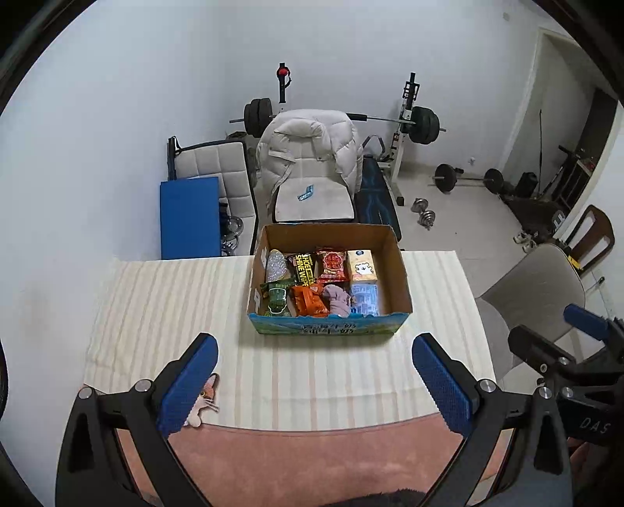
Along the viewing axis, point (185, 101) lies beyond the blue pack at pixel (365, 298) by forty-one centimetres.
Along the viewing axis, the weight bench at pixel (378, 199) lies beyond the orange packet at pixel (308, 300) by one hundred seventeen centimetres.
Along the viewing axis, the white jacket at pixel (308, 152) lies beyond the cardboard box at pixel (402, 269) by eighty centimetres.
